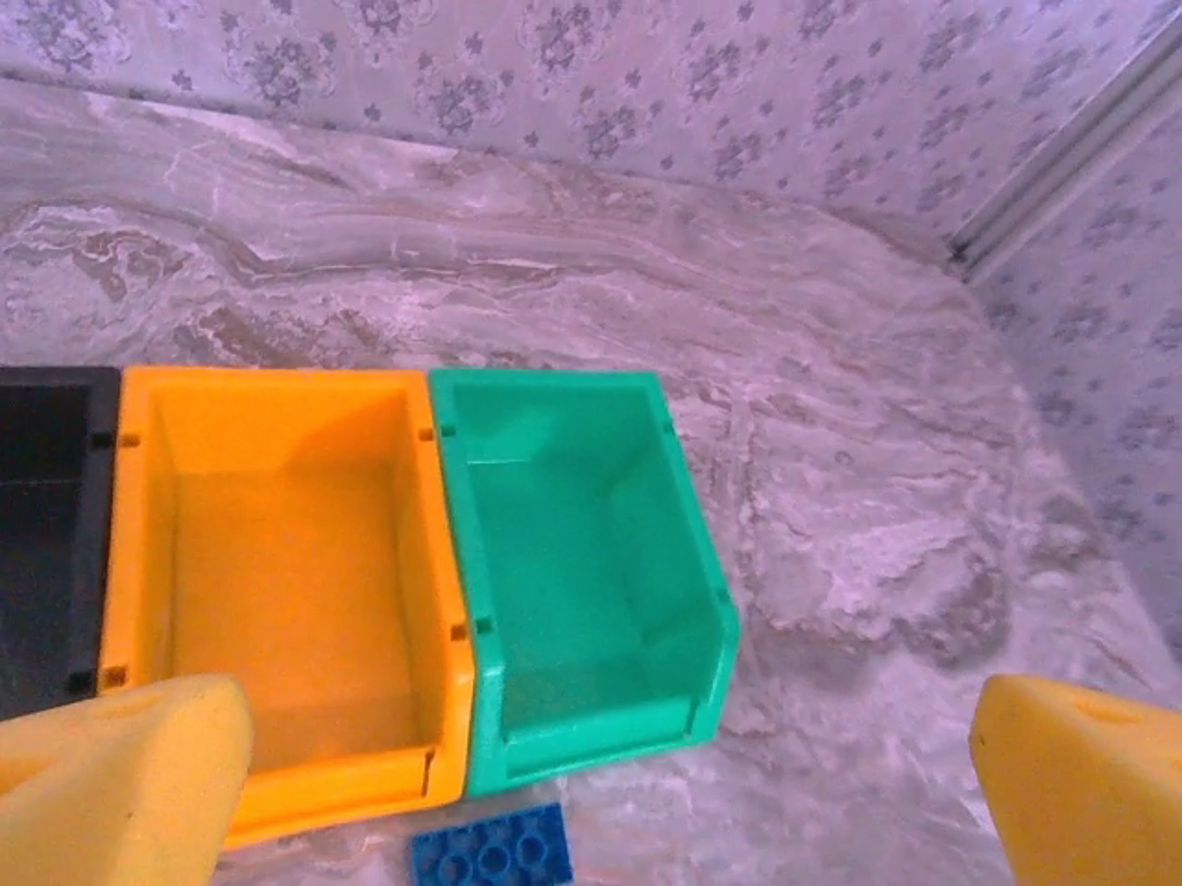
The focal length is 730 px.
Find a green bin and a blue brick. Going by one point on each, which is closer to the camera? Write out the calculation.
Green bin: at (573, 554), depth ≈ 39.9 cm
Blue brick: at (490, 853), depth ≈ 29.8 cm
Compare the depths: 29.8 < 39.9
Closer: blue brick
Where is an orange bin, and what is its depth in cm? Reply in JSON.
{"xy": [277, 554], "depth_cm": 34.2}
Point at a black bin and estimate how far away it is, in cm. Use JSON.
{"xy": [47, 536], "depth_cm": 31.2}
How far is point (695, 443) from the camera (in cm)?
47.3
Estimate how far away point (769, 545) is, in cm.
45.3
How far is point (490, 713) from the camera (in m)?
0.283
